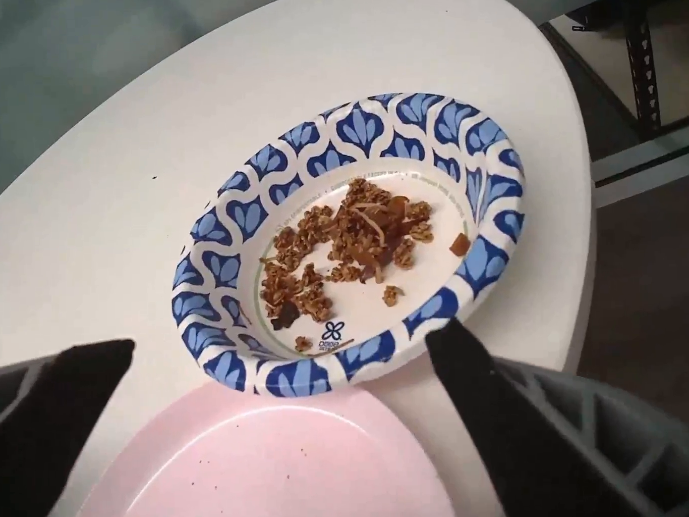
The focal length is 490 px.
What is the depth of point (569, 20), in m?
1.416
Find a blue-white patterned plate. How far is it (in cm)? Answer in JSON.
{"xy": [426, 147], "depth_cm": 25.9}
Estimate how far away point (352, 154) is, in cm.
29.4
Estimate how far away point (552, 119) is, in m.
0.254
